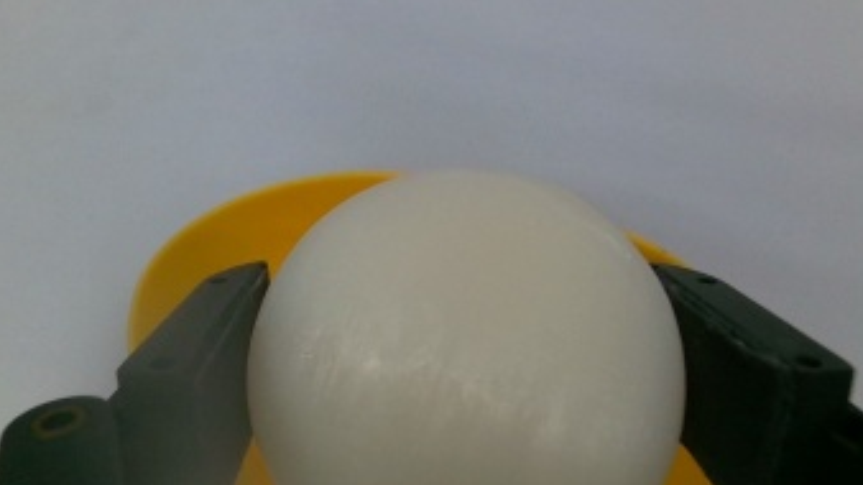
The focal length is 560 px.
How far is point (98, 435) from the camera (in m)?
0.061
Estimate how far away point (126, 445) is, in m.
0.066
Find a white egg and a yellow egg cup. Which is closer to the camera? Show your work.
White egg: pixel (463, 366), depth ≈ 7.0 cm
Yellow egg cup: pixel (202, 274), depth ≈ 10.8 cm
Depths: 7.0 < 10.8
Answer: white egg
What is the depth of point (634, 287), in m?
0.081
